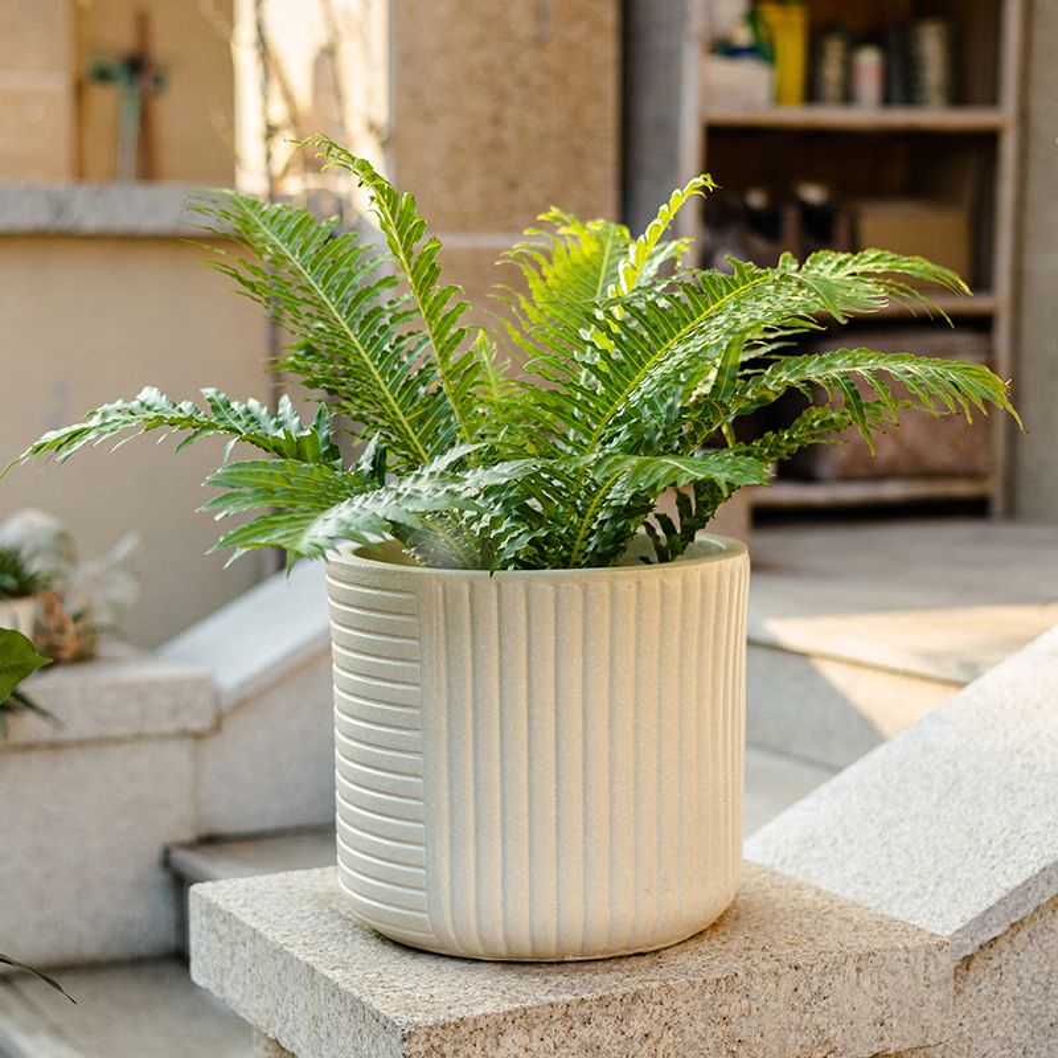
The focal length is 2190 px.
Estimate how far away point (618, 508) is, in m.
1.328
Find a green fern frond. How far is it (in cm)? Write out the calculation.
Position in the image: (195, 426)
Edge pixels: (31, 445), (329, 426)
Span in the image = √((329 - 31)² + (445 - 426)²) = 299 px
Actual span ≈ 17.9 cm
Distance = focal length · actual span / span in the image = 2190 · 17.9 / 299 = 131.1 cm
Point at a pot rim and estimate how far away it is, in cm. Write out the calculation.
Position in the image: (410, 565)
Edge pixels: (327, 561), (747, 553)
Span in the image = √((747 - 327)² + (561 - 553)²) = 420 px
Actual span ≈ 26.6 cm
Distance = focal length · actual span / span in the image = 2190 · 26.6 / 420 = 138.7 cm
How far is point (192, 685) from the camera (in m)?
2.469
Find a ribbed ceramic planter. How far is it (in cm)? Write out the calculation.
Position in the image: (538, 753)
Edge pixels: (340, 765), (741, 737)
Span in the image = √((741 - 340)² + (765 - 737)²) = 402 px
Actual span ≈ 23.9 cm
Distance = focal length · actual span / span in the image = 2190 · 23.9 / 402 = 130.2 cm
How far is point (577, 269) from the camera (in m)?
1.430
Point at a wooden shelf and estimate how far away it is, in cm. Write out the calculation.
Position in the image: (864, 119)
Edge pixels: (702, 117), (1012, 119)
Span in the image = √((1012 - 702)² + (119 - 117)²) = 310 px
Actual span ≈ 50.6 cm
Distance = focal length · actual span / span in the image = 2190 · 50.6 / 310 = 357.5 cm
